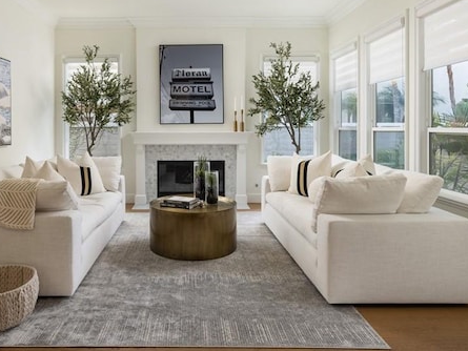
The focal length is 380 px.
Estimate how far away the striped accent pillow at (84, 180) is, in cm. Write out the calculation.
Opposite edges: (84, 166), (85, 195)
Real size ≈ 31.4 cm
Apparent size = √((85 − 84)² + (195 − 166)²) = 29 px
Depth = focal length × real size / apparent size = 380 × 31.4 / 29 = 411.4 cm
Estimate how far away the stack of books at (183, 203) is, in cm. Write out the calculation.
Opposite edges: (160, 200), (202, 204)
Real size ≈ 39.1 cm
Apparent size = √((202 − 160)² + (204 − 200)²) = 42 px
Depth = focal length × real size / apparent size = 380 × 39.1 / 42 = 353.8 cm
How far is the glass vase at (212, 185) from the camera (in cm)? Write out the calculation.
Opposite edges: (211, 171), (212, 204)
Real size ≈ 32.5 cm
Apparent size = √((212 − 211)² + (204 − 171)²) = 33 px
Depth = focal length × real size / apparent size = 380 × 32.5 / 33 = 374.2 cm
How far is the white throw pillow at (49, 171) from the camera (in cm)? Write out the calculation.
Opposite edges: (35, 173), (65, 180)
Real size ≈ 26.7 cm
Apparent size = √((65 − 35)² + (180 − 173)²) = 31 px
Depth = focal length × real size / apparent size = 380 × 26.7 / 31 = 327.3 cm
